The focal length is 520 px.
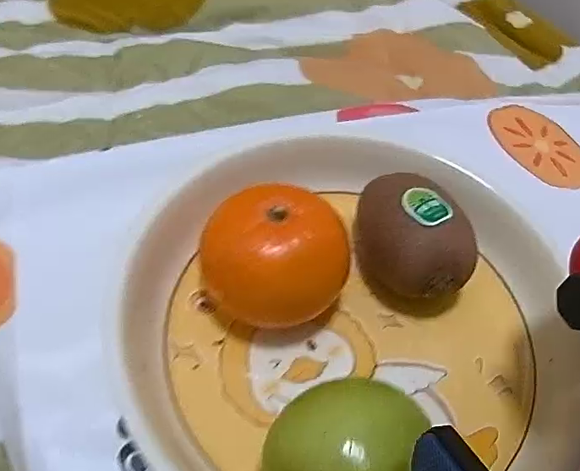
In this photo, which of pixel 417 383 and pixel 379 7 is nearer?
pixel 417 383

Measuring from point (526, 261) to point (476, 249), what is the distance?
3.8 cm

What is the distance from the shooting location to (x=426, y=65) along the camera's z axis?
2.305 feet

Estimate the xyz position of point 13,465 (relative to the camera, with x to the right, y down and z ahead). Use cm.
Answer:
(-9.7, 8.3, 15.4)

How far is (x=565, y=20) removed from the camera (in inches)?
41.28

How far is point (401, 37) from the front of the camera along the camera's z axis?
74.1cm

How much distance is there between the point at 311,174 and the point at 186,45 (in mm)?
510

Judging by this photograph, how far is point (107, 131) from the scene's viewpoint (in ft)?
1.888

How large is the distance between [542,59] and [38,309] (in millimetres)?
874

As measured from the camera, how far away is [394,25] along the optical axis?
75.6cm

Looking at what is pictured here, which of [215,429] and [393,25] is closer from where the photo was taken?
[215,429]

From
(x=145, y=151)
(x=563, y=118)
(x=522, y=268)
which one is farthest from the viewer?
(x=563, y=118)

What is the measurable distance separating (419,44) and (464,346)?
63.2cm

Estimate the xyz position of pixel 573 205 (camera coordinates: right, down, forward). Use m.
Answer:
(0.182, -0.022, 0.297)

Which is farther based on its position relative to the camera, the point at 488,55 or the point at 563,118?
the point at 488,55

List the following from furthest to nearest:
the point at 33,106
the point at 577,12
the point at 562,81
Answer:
the point at 577,12, the point at 562,81, the point at 33,106

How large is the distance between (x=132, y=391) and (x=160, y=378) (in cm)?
2.8

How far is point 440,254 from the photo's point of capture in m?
0.201

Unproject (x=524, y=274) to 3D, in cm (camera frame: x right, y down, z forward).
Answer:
(11.2, 1.6, 22.9)

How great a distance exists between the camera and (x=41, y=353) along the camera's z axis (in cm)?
18.8

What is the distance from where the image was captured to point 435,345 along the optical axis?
21.3 cm

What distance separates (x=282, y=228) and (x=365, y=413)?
0.073m

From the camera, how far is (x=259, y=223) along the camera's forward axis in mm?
184
